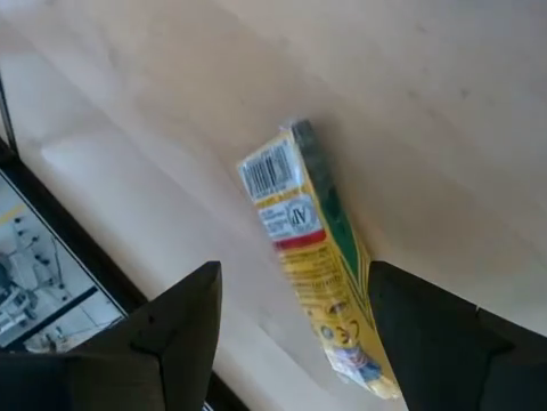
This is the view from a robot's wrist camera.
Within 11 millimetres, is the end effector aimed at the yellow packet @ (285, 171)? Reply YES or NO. NO
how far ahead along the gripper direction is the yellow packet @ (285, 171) roughly 0.018 metres
